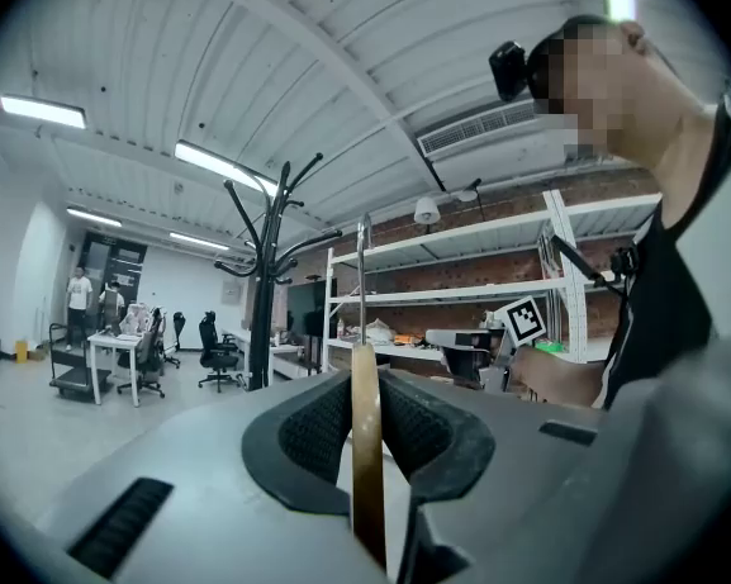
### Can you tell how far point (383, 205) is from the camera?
Roughly 267cm

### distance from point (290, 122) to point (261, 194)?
Roughly 130cm

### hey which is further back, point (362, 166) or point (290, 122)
Point (362, 166)

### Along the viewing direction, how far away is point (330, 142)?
Roughly 155cm

